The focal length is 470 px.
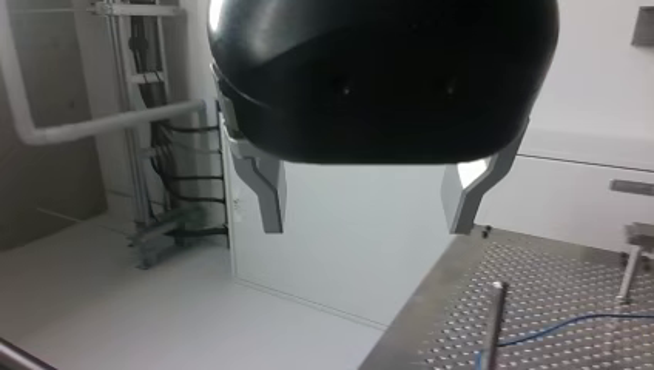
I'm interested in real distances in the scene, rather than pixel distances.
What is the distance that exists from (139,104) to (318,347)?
3.890 feet

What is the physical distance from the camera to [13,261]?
2131 mm

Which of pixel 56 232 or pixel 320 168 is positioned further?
pixel 56 232

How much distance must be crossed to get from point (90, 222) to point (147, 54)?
111.0 centimetres

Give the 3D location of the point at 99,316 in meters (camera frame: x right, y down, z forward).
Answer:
(-0.856, 0.431, 1.730)

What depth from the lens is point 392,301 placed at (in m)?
1.594

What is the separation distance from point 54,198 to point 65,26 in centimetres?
84.7

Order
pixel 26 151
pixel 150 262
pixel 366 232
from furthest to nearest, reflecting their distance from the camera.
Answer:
pixel 26 151 > pixel 150 262 > pixel 366 232

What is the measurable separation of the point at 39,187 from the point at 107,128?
925mm

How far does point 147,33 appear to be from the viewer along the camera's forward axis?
1848 mm

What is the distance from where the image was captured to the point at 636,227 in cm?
58.7

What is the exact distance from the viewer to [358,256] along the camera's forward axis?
1.598 m

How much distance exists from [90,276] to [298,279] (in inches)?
36.71

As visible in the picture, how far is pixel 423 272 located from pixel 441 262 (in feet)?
2.581

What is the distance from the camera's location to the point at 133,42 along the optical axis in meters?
1.825

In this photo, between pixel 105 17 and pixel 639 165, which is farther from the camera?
pixel 105 17

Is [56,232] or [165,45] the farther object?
[56,232]

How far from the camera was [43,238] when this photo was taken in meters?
2.352

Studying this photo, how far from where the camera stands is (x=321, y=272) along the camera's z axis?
5.597 ft

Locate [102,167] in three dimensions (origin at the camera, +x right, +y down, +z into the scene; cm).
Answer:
(-124.6, -17.6, 255.2)

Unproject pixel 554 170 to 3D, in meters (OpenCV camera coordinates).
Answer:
(0.566, -0.075, 1.198)

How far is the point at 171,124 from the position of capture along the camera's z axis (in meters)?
2.016

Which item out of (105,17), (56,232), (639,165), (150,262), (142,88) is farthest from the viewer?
(56,232)
